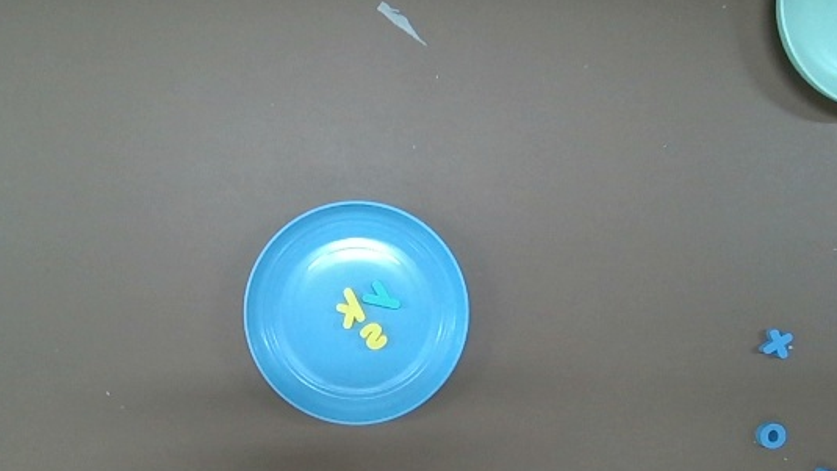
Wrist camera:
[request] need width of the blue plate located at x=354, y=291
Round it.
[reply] 20 centimeters
